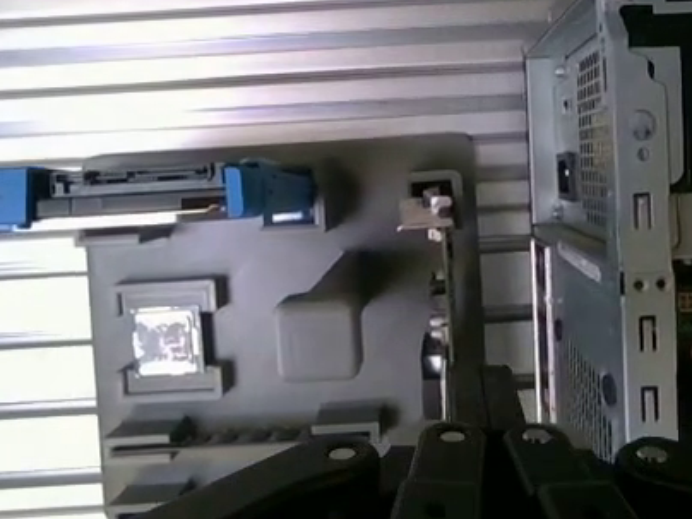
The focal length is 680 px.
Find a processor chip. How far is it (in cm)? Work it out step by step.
Location: (167, 336)
Endpoints: (132, 341), (201, 341)
Span in pixels = 201 − 132 = 69 px
True span ≈ 3.6 cm
Depth = focal length × true span / span in pixels = 680 × 3.6 / 69 = 35.5 cm
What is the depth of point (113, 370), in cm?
36.8
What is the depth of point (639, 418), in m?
0.21
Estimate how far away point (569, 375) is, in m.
0.29
